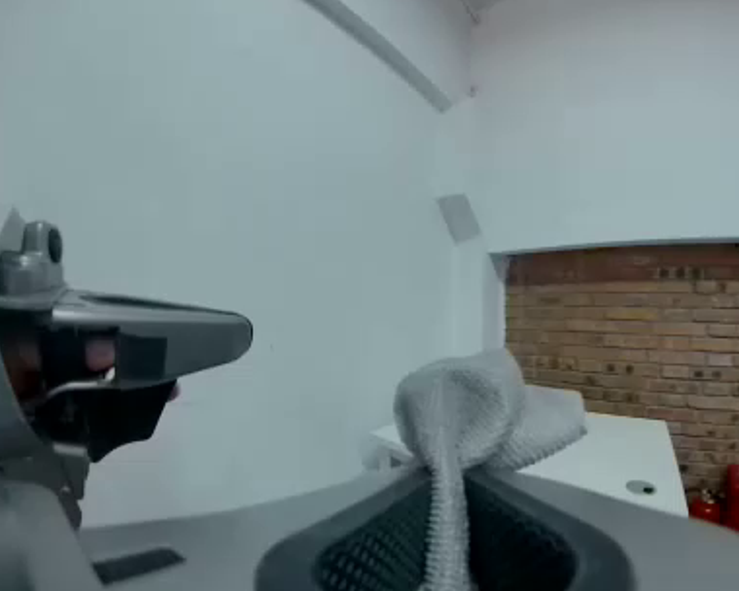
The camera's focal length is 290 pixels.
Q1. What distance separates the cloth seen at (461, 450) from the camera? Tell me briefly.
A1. I'd say 9.3 cm.

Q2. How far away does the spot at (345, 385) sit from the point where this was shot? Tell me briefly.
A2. Its depth is about 90.1 cm.

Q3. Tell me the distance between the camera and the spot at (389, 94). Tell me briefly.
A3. Close to 111.4 cm.

